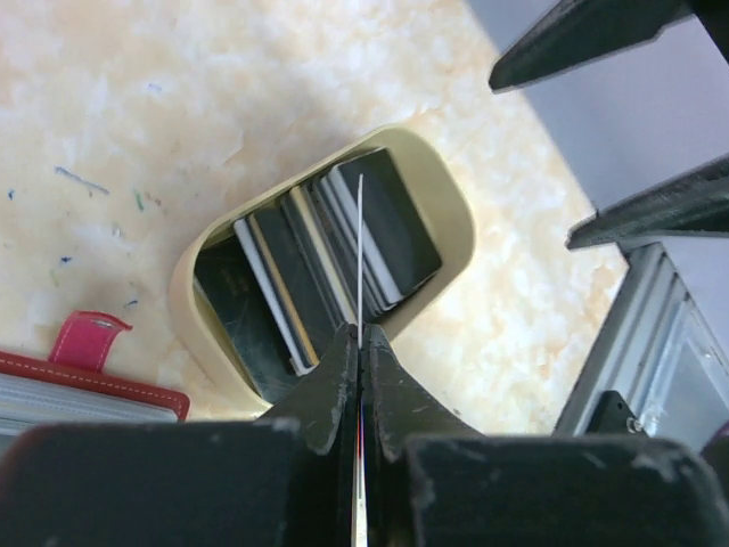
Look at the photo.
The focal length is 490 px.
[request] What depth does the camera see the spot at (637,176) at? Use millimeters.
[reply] roughly 527 millimeters
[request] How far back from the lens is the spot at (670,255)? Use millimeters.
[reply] roughly 564 millimeters
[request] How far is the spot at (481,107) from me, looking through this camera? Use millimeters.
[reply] roughly 425 millimeters
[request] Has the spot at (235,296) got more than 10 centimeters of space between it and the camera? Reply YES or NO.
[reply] YES
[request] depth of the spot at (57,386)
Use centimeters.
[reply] roughly 20.0 centimeters
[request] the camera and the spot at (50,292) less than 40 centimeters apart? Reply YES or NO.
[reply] YES
